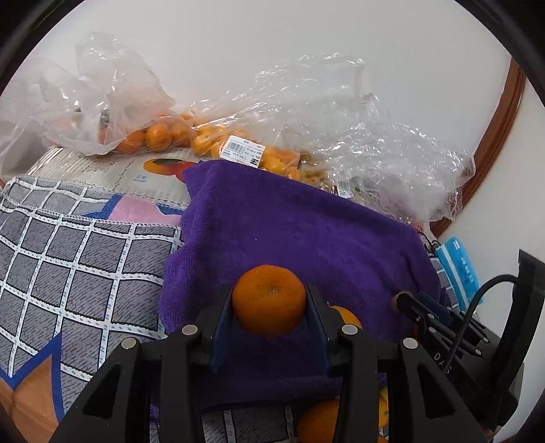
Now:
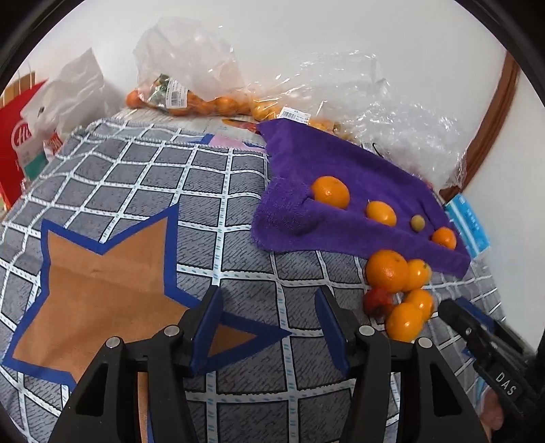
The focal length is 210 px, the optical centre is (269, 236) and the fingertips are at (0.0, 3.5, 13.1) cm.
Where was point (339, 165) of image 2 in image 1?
[296, 225]
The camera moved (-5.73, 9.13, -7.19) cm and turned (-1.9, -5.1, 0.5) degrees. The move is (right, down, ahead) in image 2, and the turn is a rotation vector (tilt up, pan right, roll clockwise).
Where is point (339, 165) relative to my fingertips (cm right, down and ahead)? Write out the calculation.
Same point in image 1: (296, 225)
Lens distortion: too large to triangulate
Depth: about 30.3 cm
Right of the camera: about 10.9 cm
Down from the camera: about -11.2 cm
Offset = (right, down, depth) - fingertips = (10.9, -11.2, 30.3) - (0.0, 3.5, 13.1) = (10.9, -14.7, 17.2) cm
Is that point where the fingertips would close? no
